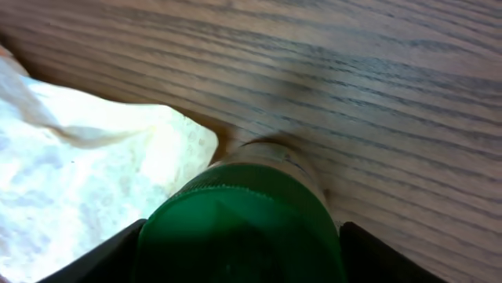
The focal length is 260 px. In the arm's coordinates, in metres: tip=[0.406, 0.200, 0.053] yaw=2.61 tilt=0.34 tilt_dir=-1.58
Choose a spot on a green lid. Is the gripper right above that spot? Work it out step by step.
Green lid: pixel (244, 231)
Going straight down, the gripper lands at: (248, 234)
Offset right in the image ≈ 0.002 m
Offset up in the image ≈ 0.014 m
Image right, in the arm's axes = (cos(yaw), sin(yaw)) = (cos(2.61), sin(2.61)) = (-0.862, 0.507)
Image up, in the arm's axes = (-sin(yaw), cos(yaw)) = (-0.507, -0.862)
Move = offset right × image right + offset up × image up = 0.002 × (-0.862, 0.507) + 0.014 × (-0.507, -0.862) = (-0.009, -0.011) m
Goal = tip + move = (0.406, 0.200) + (-0.009, -0.011) = (0.397, 0.189) m
Length of the move = √((-0.009)² + (-0.011)²) = 0.014 m
Lined up (within 0.02 m)? 0.014 < 0.02, so yes
